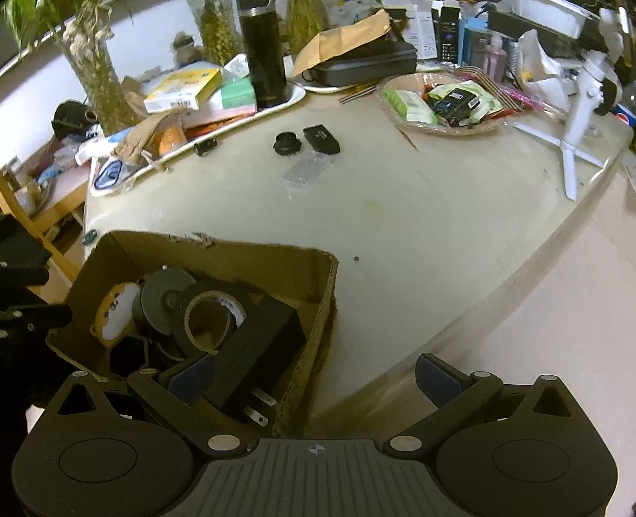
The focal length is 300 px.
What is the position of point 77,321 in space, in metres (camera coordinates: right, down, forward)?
(-0.229, 0.056, 0.224)

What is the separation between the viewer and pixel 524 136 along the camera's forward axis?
1.416 ft

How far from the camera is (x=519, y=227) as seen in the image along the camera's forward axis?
31.5 centimetres

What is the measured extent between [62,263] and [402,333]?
809 mm

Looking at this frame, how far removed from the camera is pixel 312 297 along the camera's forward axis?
26.4 centimetres

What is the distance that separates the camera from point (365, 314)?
270mm

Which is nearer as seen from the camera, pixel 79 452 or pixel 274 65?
pixel 79 452

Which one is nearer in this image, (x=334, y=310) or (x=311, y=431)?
(x=311, y=431)

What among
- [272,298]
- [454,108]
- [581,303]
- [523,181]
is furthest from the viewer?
[454,108]

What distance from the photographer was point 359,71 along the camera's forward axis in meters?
0.50

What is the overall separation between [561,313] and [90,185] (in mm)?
726

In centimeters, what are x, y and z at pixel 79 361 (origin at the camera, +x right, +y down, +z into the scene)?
(-22.8, 9.3, 21.8)

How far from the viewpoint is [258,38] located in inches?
16.65

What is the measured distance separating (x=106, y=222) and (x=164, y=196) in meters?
0.11

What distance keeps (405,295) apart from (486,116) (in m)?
0.38

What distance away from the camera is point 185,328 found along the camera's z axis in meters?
0.21

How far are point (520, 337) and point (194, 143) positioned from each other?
1.717 feet

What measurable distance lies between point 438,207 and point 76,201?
88.9 cm

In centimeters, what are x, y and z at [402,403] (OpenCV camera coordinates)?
(7.0, 11.8, 22.9)

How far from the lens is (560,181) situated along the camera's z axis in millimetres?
361

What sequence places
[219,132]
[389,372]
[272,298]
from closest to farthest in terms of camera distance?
[272,298] → [389,372] → [219,132]

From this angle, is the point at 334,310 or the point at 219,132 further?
the point at 219,132

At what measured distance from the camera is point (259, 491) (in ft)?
0.13
